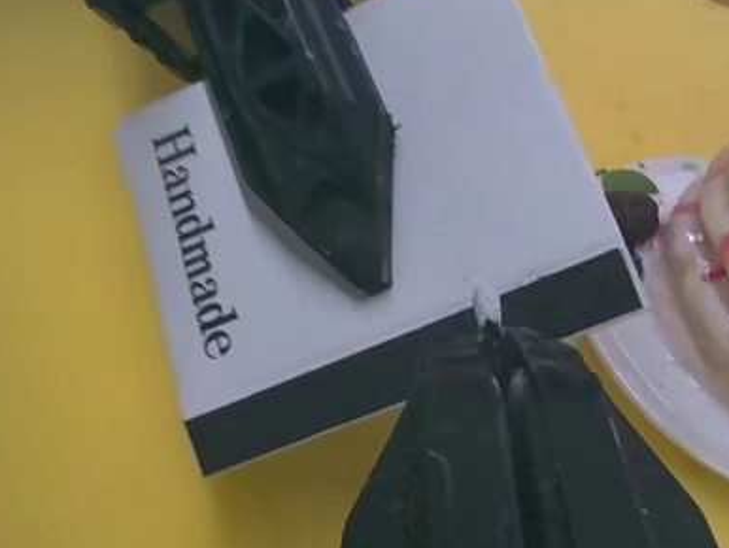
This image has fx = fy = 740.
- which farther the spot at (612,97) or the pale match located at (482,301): spot at (612,97)
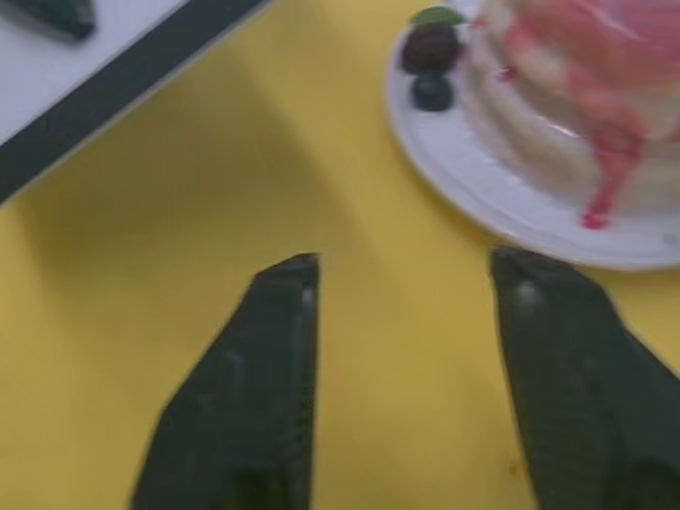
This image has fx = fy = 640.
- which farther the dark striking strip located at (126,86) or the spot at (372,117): spot at (372,117)
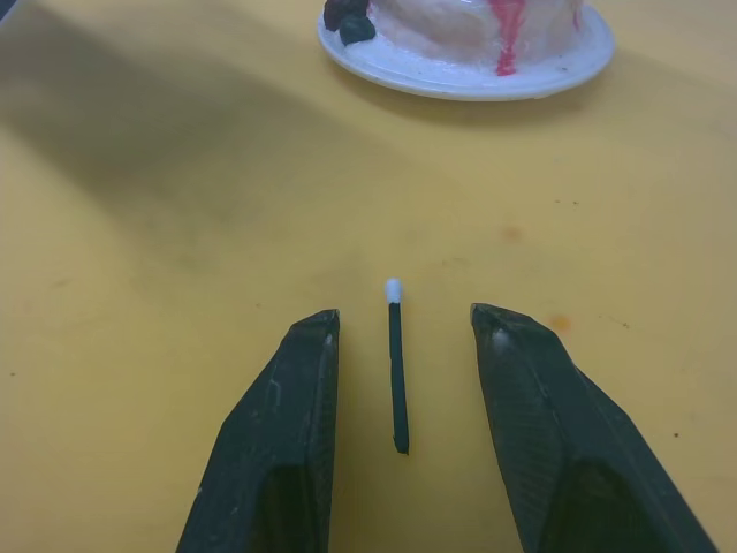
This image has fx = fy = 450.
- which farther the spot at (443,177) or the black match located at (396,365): spot at (443,177)
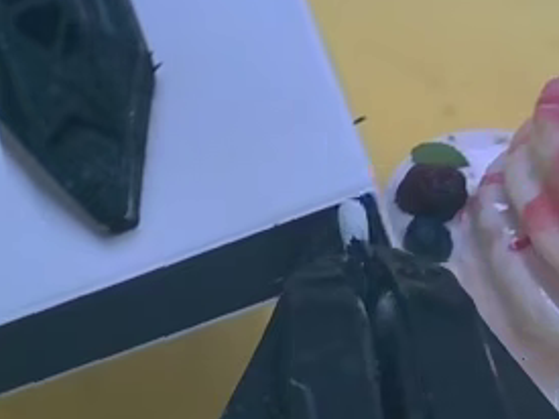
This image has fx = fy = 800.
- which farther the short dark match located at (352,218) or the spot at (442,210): spot at (442,210)
